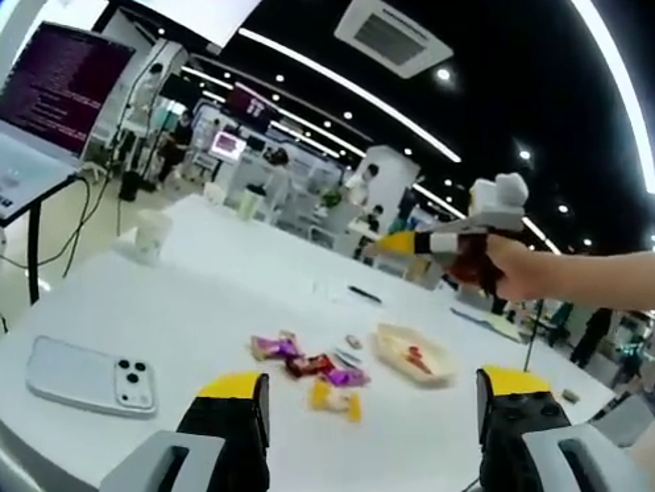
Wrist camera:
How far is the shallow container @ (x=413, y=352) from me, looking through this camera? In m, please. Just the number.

0.59

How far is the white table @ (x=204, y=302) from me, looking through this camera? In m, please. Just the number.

0.44

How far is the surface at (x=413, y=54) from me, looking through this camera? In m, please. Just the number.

2.00

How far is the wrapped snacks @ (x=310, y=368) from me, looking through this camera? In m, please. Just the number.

0.38

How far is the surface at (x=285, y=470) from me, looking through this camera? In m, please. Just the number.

0.21

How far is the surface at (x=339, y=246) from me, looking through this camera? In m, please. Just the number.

3.14

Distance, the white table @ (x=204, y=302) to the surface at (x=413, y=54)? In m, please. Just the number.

2.57

